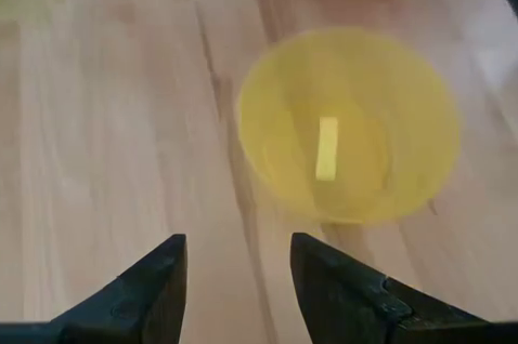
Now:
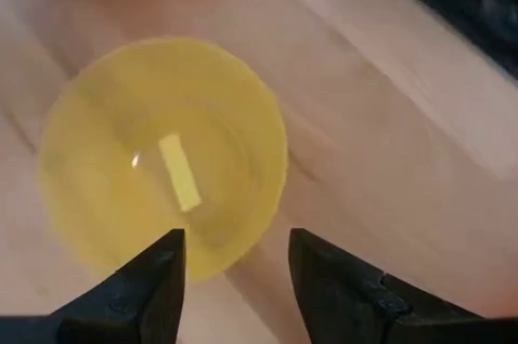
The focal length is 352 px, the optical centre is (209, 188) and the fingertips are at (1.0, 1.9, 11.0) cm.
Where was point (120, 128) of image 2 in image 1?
[292, 98]
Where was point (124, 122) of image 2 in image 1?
[296, 95]
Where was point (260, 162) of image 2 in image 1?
[400, 172]
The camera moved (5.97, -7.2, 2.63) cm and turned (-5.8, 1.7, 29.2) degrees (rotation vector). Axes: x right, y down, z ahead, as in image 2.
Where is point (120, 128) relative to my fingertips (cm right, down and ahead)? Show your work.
Same point in image 1: (292, 98)
Lens distortion: small
Without the rotation = (292, 98) rotated by (5.8, -1.7, -29.2) degrees = (219, 33)
Parallax in x = 219 - 120 = 99 px
Pixels from centre = 219 - 209 = 10 px
Depth = (focal length * move right - pixels from centre * move ahead) / parallax = (352 * 5.97 - 10 * 2.63) / 99 = (2101.44 - 26.3) / 99 = 2075.14 / 99 = 21.0 cm
Right of the camera = (x - centre x) * depth / focal length = (120 - 209) * 21.0 / 352 = -5.3 cm
Down from the camera = (y - centre y) * depth / focal length = (128 - 188) * 21.0 / 352 = -3.6 cm
Offset = (right, down, depth) - fingertips = (-5.3, -3.6, 21.0) - (1.0, 1.9, 11.0) = (-6.3, -5.5, 10.0) cm
Between the fingers? no
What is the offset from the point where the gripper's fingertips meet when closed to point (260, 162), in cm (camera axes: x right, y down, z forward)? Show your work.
Same point in image 1: (400, 172)
Lens distortion: small
Without the rotation = (400, 172) rotated by (5.8, -1.7, -29.2) degrees = (350, 48)
Parallax in y = 48 - 162 = -114 px
Pixels from centre = 48 - 188 = -140 px
Depth = (focal length * move down - pixels from centre * move ahead) / parallax = (352 * (-7.2) - (-140) * 2.63) / (-114) = (-2534.4 - (-368.2)) / (-114) = -2166.2 / (-114) = 19.0 cm
Right of the camera = (x - centre x) * depth / focal length = (260 - 209) * 19.0 / 352 = 2.8 cm
Down from the camera = (y - centre y) * depth / focal length = (162 - 188) * 19.0 / 352 = -1.4 cm
Offset = (right, down, depth) - fingertips = (2.8, -1.4, 19.0) - (1.0, 1.9, 11.0) = (1.8, -3.3, 8.0) cm
Between the fingers? no
